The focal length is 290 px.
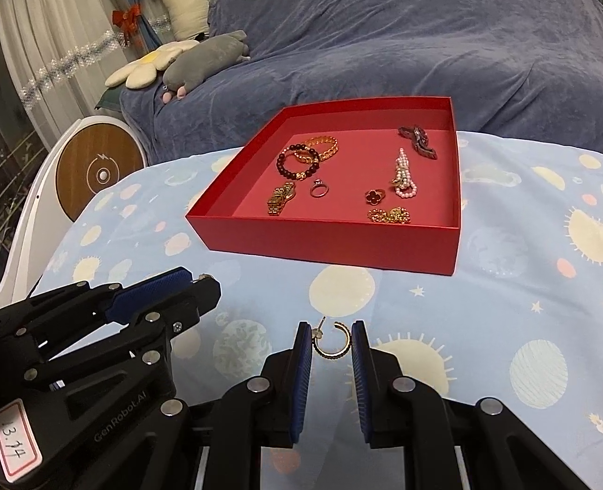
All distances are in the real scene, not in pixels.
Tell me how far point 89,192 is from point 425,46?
1.299m

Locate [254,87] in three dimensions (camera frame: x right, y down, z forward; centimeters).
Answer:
(-16.7, -52.0, 84.6)

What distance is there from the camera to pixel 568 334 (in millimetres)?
127

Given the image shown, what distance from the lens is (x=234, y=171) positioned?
1.062 ft

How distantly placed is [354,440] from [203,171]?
0.425 meters

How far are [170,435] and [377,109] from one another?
393 millimetres

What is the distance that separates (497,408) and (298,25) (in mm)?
1389

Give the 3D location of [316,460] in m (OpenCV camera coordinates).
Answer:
(0.005, 0.128, 0.137)

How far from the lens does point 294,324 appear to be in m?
0.209

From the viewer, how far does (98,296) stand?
125 millimetres

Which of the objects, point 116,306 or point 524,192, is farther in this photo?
point 524,192

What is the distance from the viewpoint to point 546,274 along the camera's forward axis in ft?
0.528

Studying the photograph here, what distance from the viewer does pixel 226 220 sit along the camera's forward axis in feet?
0.796

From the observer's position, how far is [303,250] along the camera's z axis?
236mm

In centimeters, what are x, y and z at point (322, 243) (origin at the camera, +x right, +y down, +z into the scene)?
(1.6, -0.1, 21.9)

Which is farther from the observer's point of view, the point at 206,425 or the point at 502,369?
the point at 502,369

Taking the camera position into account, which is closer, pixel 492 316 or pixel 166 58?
pixel 492 316

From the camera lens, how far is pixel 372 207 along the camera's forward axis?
267mm

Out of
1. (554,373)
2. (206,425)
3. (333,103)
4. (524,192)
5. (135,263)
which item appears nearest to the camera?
(206,425)

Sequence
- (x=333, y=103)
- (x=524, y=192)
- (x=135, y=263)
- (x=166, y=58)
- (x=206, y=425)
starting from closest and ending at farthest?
(x=206, y=425) → (x=524, y=192) → (x=135, y=263) → (x=333, y=103) → (x=166, y=58)

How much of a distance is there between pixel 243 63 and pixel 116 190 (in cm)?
89.4

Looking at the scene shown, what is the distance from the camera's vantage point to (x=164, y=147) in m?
1.110

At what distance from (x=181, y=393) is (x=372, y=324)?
6.20 inches
